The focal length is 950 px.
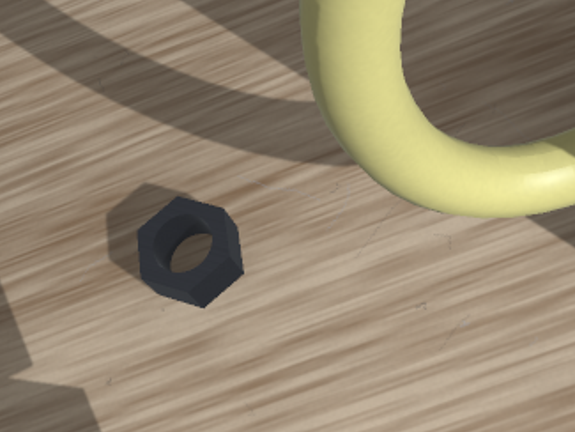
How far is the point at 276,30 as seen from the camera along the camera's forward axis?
0.188 metres

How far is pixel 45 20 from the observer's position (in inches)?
8.08

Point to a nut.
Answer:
[174,234]

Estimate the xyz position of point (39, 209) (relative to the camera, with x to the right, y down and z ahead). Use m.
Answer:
(-0.048, -0.001, 0.185)

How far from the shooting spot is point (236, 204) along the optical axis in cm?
17.4

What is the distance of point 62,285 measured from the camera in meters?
0.176

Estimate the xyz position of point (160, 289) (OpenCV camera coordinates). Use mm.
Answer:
(-22, 13, 165)

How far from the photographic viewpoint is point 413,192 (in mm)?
117

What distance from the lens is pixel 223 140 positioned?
18.0 cm

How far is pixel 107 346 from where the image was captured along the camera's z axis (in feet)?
0.554

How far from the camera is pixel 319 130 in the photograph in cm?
17.6
